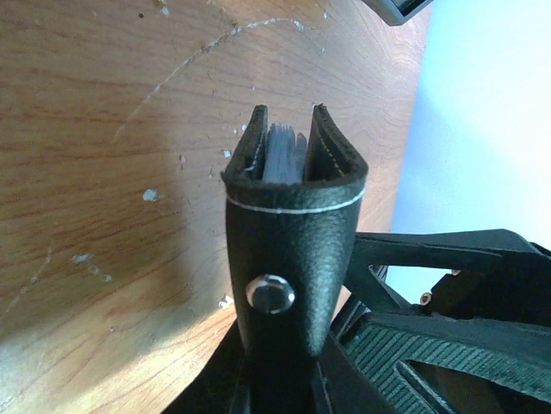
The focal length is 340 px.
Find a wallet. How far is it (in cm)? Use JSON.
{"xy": [288, 233], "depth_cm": 4.6}
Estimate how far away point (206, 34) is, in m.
0.113
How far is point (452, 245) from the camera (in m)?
0.124
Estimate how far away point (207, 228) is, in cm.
13.6
